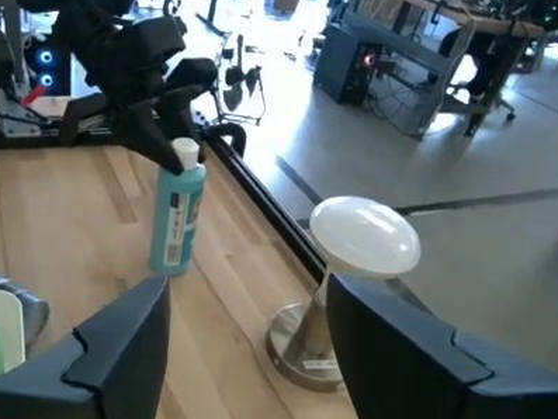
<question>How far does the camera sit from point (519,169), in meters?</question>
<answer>3.419 meters</answer>
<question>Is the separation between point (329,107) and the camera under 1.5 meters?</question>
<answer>no</answer>
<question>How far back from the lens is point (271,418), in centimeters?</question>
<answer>41.3 centimeters</answer>
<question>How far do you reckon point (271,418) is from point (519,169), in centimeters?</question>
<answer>346.0 centimeters</answer>
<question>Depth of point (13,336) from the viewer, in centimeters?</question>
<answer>34.2 centimeters</answer>
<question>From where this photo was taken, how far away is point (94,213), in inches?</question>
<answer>22.7 inches</answer>
